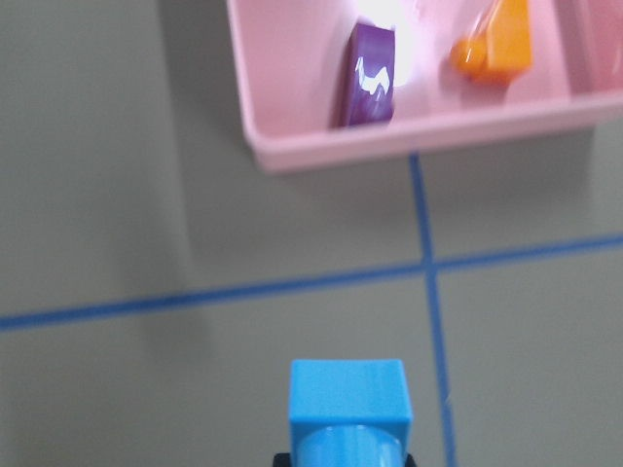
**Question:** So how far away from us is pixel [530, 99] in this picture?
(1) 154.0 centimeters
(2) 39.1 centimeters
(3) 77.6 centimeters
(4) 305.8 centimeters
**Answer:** (2)

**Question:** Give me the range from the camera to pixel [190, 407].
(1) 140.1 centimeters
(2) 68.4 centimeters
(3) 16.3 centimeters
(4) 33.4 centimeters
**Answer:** (4)

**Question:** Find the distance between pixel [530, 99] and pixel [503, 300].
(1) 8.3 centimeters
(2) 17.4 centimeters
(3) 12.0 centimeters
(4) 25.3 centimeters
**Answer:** (2)

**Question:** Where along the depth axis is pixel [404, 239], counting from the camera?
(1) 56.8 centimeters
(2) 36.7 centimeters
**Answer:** (2)

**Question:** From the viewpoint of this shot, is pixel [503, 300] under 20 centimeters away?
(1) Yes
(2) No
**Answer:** (2)

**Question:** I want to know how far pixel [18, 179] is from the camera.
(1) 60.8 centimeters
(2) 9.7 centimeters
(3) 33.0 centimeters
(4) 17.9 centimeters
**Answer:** (3)

